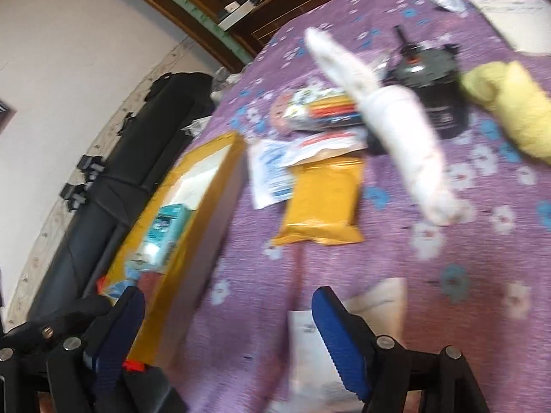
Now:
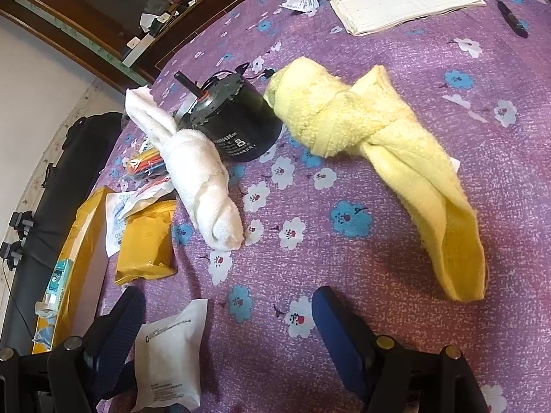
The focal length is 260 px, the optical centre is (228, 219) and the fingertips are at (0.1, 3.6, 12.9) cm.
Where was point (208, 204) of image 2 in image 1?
[435, 170]
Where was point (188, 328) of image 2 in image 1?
[395, 309]
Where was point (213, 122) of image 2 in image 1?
[428, 89]
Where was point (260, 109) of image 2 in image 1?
[459, 93]
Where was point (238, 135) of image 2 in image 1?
[449, 109]
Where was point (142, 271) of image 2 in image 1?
[324, 232]
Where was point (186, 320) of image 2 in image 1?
[389, 299]
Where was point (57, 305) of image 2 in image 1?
[160, 257]
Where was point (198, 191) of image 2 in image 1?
[427, 154]
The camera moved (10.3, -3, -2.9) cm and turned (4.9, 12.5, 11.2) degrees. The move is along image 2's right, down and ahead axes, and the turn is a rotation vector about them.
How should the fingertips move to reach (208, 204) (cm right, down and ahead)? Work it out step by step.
In image 1: (435, 170)
Lens distortion: too large to triangulate
Depth ~ 17.4 cm
Right of the camera = (x - centre x) * depth / focal length = (208 - 228) * 17.4 / 260 = -1.3 cm
Down from the camera = (y - centre y) * depth / focal length = (204 - 219) * 17.4 / 260 = -1.0 cm
Offset = (right, down, depth) - fingertips = (-1.3, -1.0, 17.4) - (0.1, 3.6, 12.9) = (-1.4, -4.6, 4.5) cm
Between the fingers? no
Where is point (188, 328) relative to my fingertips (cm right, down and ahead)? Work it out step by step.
In image 1: (395, 309)
Lens distortion: too large to triangulate
Depth ~ 15.7 cm
Right of the camera ~ -2.6 cm
Down from the camera ~ 7.2 cm
Offset = (right, down, depth) - fingertips = (-2.6, 7.2, 15.7) - (0.1, 3.6, 12.9) = (-2.7, 3.6, 2.8) cm
Between the fingers? no
